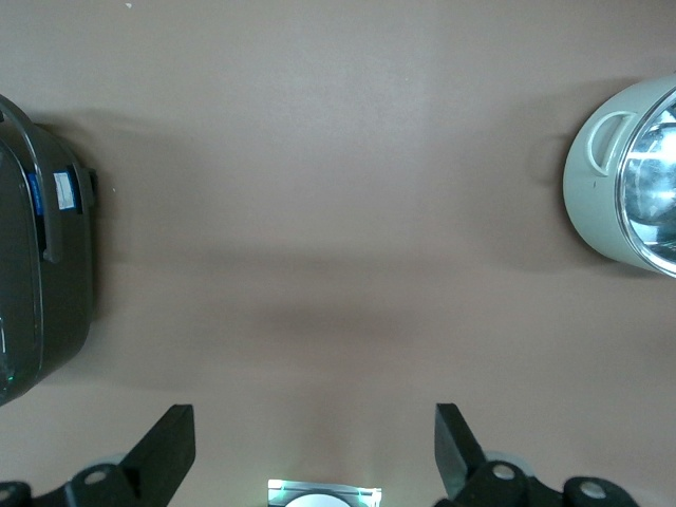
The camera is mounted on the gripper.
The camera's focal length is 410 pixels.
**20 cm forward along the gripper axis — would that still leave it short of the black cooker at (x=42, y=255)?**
yes

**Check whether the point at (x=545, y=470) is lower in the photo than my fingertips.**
yes

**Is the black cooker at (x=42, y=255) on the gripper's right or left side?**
left

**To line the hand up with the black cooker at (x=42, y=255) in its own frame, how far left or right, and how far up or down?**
left: 32.9 cm, then up: 4.0 cm

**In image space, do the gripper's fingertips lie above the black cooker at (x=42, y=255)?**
no

